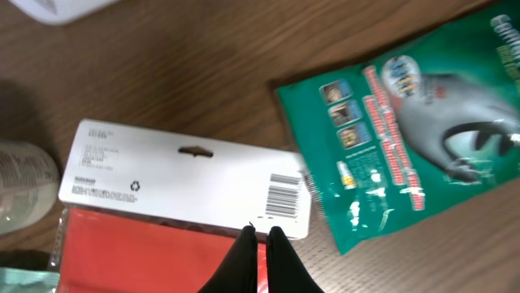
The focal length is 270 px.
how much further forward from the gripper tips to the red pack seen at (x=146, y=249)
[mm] Approx. 74 millimetres
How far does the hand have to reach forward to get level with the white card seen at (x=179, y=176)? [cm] Approx. 11.2 centimetres
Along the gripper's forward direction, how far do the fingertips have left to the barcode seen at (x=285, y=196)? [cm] Approx. 10.6 centimetres
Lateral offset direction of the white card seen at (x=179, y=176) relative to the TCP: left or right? Left
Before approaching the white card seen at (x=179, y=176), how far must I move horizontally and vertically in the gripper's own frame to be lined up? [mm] Left: 68 millimetres, then down: 44 millimetres
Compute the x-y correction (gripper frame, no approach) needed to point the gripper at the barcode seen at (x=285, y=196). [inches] Right: 0.7 inches, then down: 2.3 inches
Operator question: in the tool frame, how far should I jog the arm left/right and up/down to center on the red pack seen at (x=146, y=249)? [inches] Left: 3.5 inches, then down: 3.4 inches
